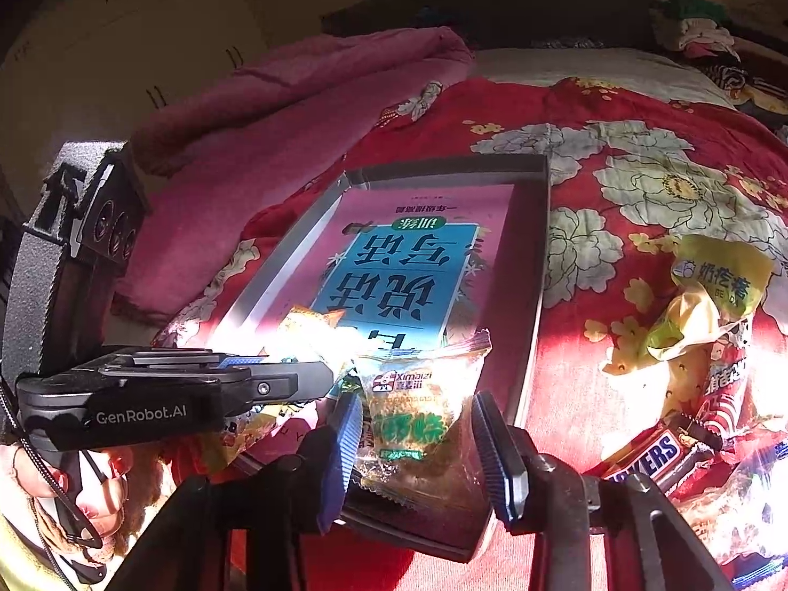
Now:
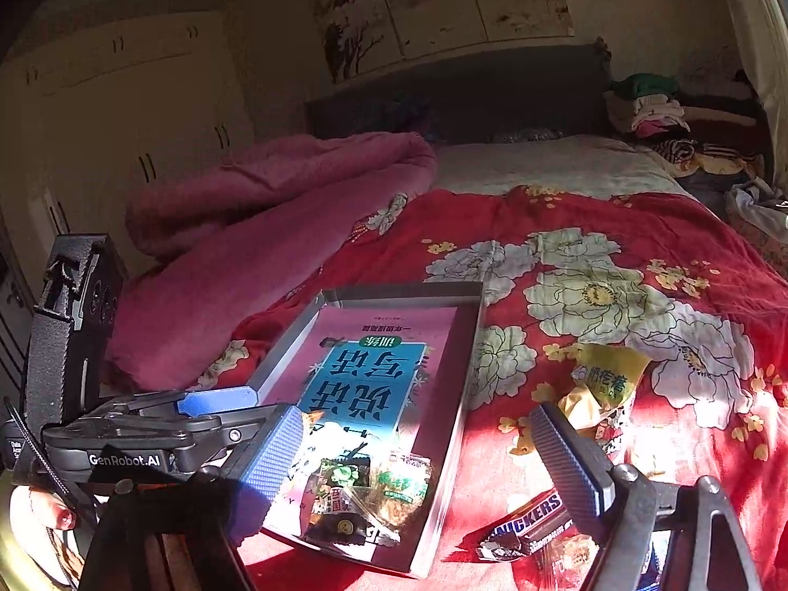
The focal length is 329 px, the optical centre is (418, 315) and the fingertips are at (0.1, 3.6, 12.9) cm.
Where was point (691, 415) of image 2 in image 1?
out of view
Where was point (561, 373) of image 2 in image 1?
[657, 269]
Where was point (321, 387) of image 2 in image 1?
[343, 281]
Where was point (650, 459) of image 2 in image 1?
[768, 396]
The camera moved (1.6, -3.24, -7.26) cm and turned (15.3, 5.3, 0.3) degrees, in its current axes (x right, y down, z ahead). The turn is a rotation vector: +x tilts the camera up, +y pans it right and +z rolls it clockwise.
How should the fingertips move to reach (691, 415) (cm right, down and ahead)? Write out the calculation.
In image 1: out of view, so can't triangulate
Depth ≈ 18.1 cm
Right of the camera ≈ 21.3 cm
Down from the camera ≈ 7.8 cm
Offset = (right, down, depth) - fingertips = (21.3, 7.8, 18.1) - (0.1, 3.6, 12.9) = (21.2, 4.2, 5.2) cm
Would the fingertips close on that exact spot? no
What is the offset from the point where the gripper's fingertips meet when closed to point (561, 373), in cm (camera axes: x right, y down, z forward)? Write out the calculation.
In image 1: (657, 269)
Lens distortion: too large to triangulate
Depth ≈ 25.6 cm
Right of the camera ≈ 12.1 cm
Down from the camera ≈ 4.9 cm
Offset = (right, down, depth) - fingertips = (12.1, 4.9, 25.6) - (0.1, 3.6, 12.9) = (12.0, 1.3, 12.7) cm
Would the fingertips close on that exact spot? no
